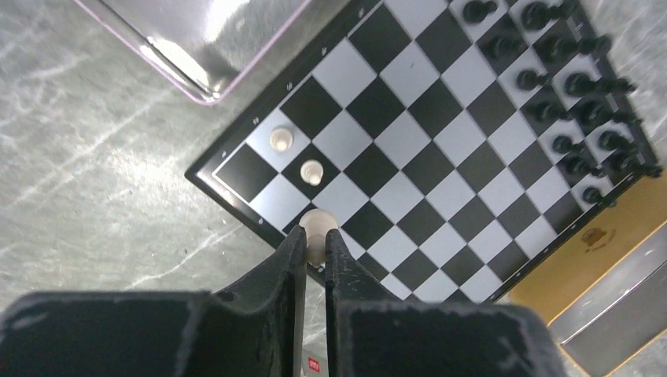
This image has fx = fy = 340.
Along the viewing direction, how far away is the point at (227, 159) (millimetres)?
231 millimetres.

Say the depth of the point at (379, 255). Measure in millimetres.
276 millimetres.

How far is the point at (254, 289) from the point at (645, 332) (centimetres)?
42.9 centimetres.

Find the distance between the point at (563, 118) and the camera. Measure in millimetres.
261 millimetres.

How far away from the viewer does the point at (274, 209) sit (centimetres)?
24.8 centimetres.

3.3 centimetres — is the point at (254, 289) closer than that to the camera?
No.

